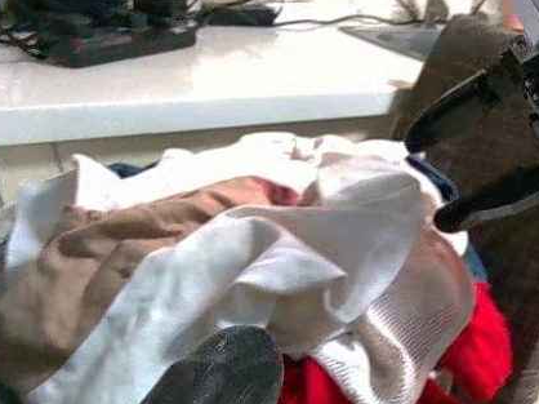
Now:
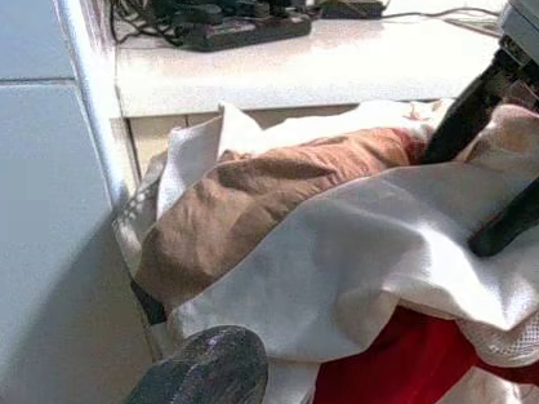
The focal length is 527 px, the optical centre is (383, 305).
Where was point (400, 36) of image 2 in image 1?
[295, 47]
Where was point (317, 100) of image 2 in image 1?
[203, 121]
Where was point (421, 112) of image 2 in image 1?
[302, 150]
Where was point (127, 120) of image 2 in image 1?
out of view
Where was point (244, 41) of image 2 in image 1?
[119, 56]
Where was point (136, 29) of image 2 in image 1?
out of view
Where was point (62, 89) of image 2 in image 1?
out of view
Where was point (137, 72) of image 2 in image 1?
out of view
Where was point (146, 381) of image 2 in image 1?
on the gripper
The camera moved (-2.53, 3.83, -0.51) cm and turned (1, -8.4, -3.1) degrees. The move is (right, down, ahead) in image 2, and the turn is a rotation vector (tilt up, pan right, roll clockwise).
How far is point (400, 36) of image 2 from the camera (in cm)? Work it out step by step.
Same point in image 1: (295, 47)
Lens distortion: small
Corrected for the turn = (295, 47) rotated by (-1, 8.4, 3.1) degrees = (387, 59)
Disparity in y = 59 - 36 = 23 px
Pixels from centre = 59 - 305 = -246 px
Depth = (focal length * move down - pixels from centre * move ahead) / disparity = (527 * 3.83 - (-246) * (-0.51)) / 23 = (2018.41 - 125.46) / 23 = 1892.95 / 23 = 82.3 cm
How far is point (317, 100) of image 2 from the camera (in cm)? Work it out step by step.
Same point in image 1: (203, 121)
Lens distortion: small
Corrected for the turn = (203, 121) rotated by (-1, 8.4, 3.1) degrees = (296, 131)
Disparity in y = 131 - 100 = 31 px
Pixels from centre = 131 - 305 = -174 px
Depth = (focal length * move down - pixels from centre * move ahead) / disparity = (527 * 3.83 - (-174) * (-0.51)) / 31 = (2018.41 - 88.74) / 31 = 1929.67 / 31 = 62.2 cm
